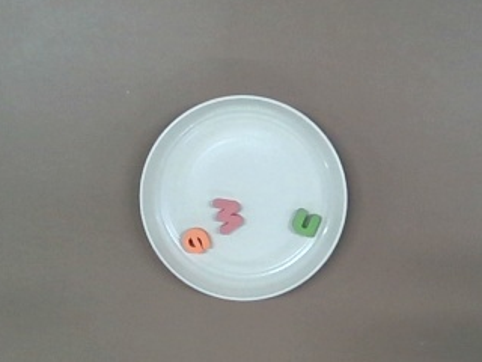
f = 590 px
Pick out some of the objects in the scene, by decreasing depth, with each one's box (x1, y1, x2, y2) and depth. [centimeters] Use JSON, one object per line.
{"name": "orange letter", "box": [181, 228, 212, 253], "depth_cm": 58.1}
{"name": "white plate", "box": [140, 95, 348, 300], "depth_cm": 57.0}

